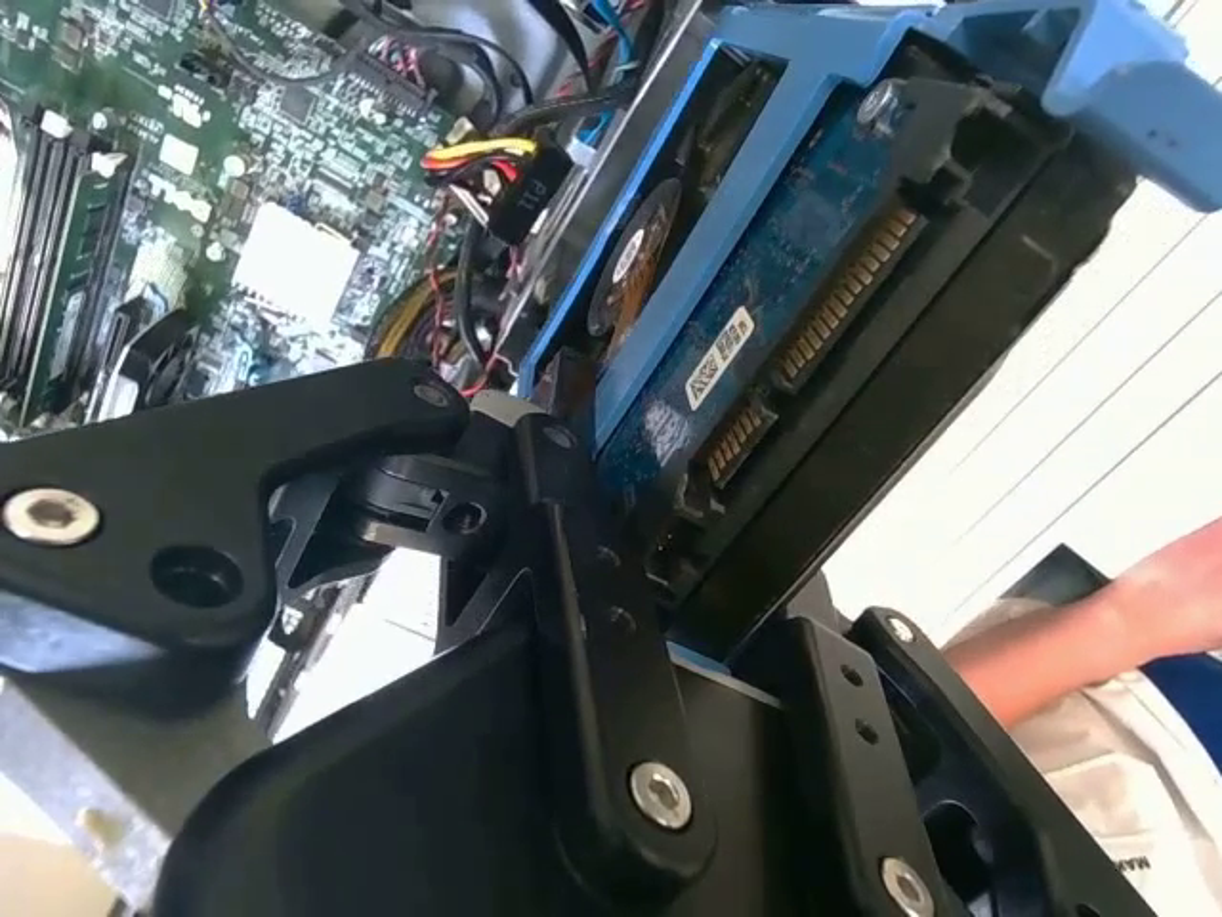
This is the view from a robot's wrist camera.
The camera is 0.344 m above the tabletop.
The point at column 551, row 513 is 0.267 m above the tabletop.
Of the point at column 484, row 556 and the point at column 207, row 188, the point at column 207, row 188 is lower.
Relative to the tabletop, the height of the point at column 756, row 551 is 0.264 m.
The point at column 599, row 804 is 0.307 m above the tabletop.
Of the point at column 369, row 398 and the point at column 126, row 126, the point at column 126, row 126 is lower.
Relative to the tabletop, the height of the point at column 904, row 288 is 0.260 m.
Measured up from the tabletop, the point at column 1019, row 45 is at 0.248 m.
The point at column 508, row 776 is 0.302 m above the tabletop.
